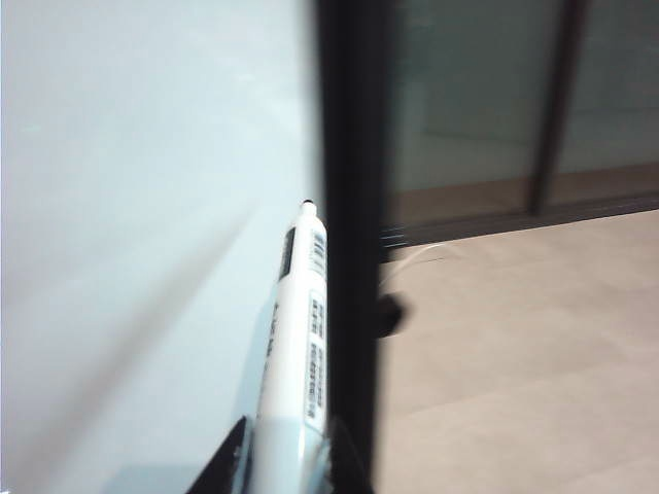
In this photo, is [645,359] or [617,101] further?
[617,101]

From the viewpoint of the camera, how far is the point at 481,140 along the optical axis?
2087 mm

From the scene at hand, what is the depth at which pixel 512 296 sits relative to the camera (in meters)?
1.84

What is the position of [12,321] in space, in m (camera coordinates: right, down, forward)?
(-0.151, 0.036, 0.220)

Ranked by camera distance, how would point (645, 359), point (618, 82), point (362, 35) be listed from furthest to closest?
point (618, 82) > point (645, 359) > point (362, 35)

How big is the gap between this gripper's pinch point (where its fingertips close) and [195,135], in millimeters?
150

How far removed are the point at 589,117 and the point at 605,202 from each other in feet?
1.72

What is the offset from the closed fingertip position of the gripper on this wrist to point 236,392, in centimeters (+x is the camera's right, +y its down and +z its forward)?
(-5.0, 5.1, 18.5)

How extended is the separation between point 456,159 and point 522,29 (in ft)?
1.85

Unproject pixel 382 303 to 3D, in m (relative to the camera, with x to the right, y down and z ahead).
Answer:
(0.027, 0.033, 0.267)

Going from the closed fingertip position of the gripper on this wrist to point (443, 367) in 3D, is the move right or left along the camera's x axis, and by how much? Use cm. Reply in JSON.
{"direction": "right", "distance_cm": 34.9}

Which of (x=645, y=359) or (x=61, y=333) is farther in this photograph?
(x=645, y=359)

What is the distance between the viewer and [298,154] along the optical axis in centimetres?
22.6

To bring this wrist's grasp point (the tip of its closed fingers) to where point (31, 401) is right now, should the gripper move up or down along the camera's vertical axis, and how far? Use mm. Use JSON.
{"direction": "down", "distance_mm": 43}

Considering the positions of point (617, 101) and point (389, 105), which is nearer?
point (389, 105)

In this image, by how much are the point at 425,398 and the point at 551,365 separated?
17.78 inches

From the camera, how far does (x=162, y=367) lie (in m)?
0.26

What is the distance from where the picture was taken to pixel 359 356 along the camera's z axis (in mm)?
279

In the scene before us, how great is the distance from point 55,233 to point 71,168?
0.03m

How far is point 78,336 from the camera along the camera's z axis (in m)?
0.23

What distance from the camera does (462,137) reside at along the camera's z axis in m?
2.05

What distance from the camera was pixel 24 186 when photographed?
195 mm

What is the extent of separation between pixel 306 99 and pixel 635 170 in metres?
2.77

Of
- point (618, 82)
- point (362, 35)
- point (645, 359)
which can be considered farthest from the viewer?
point (618, 82)

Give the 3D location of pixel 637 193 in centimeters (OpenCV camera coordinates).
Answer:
(163.8, -27.9, 254.8)

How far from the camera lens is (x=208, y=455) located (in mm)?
296

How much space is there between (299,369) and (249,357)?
17.3 cm
